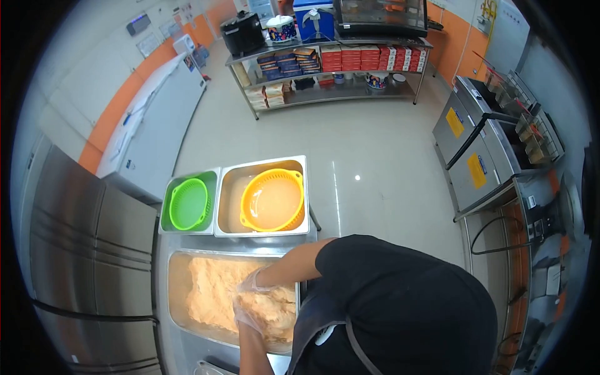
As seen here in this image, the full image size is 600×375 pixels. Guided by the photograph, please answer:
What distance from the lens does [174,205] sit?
0.657m

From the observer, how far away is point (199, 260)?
0.640m

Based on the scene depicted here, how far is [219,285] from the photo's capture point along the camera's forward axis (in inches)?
24.60

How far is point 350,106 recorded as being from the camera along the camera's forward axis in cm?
201.7

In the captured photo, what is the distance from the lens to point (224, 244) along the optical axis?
25.17 inches

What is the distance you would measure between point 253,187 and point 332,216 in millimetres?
1104

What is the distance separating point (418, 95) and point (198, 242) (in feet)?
8.080

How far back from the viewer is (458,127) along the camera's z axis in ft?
3.555

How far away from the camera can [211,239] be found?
64.1 centimetres

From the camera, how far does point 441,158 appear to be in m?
1.528

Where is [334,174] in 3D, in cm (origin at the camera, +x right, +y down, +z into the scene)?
(28.1, -15.0, 181.6)

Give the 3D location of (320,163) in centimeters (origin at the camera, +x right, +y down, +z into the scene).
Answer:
(14.8, -25.5, 176.9)

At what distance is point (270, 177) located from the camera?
0.656 metres

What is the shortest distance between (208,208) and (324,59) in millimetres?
1601

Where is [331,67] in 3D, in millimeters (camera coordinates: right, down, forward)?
(250, -1154, 1513)

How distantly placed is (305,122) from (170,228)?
1.758 m

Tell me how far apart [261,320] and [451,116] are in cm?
180.0

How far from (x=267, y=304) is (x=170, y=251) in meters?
0.490
